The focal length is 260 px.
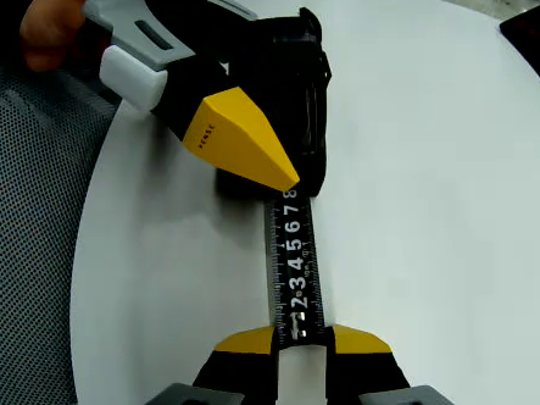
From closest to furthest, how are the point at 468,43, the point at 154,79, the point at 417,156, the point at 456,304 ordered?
the point at 154,79 → the point at 456,304 → the point at 417,156 → the point at 468,43

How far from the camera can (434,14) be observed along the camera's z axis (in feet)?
0.81

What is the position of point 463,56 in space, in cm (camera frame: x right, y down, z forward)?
(20.9, -16.4, 19.2)

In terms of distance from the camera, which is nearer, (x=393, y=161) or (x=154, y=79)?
(x=154, y=79)

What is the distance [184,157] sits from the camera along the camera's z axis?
176 millimetres

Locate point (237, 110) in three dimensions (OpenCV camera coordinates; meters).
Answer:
(-0.014, -0.037, 0.100)

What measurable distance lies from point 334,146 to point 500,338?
171 mm

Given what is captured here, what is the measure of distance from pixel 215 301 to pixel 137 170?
0.12 m

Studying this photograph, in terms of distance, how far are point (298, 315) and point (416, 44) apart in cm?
27.5

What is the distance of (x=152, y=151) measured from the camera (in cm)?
18.4

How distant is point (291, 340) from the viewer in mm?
101

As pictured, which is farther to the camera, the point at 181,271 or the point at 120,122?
the point at 120,122

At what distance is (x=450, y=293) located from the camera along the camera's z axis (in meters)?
0.11

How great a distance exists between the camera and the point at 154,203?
16.6 centimetres

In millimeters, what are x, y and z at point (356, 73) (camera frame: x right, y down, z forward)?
(69, -108, 187)

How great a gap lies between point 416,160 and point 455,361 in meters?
0.13

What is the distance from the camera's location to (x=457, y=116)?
0.518 feet

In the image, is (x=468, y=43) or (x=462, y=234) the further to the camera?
(x=468, y=43)

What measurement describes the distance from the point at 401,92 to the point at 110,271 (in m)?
0.26

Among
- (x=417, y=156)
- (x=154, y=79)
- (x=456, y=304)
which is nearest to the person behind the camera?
(x=154, y=79)

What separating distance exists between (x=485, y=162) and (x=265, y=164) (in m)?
0.16

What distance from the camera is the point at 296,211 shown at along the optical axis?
5.15 inches

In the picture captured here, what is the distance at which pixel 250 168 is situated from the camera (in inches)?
4.27
